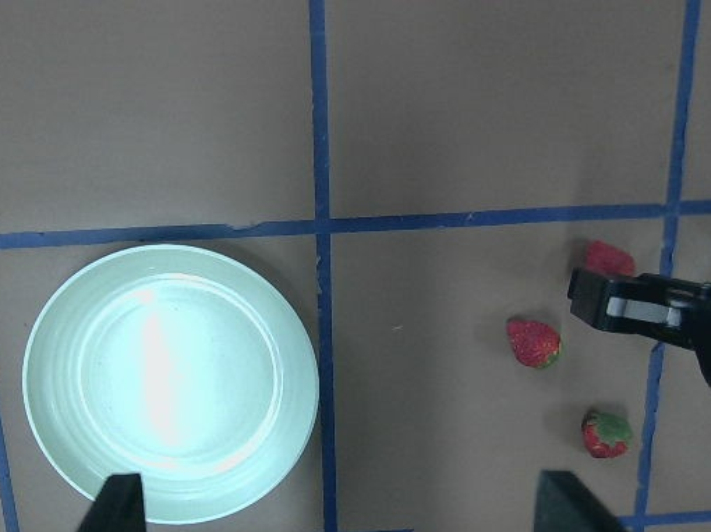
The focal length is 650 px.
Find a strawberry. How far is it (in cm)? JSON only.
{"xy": [536, 341], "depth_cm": 43.7}
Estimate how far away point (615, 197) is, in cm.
44.1
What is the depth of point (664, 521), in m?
0.504
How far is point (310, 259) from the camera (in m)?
0.444
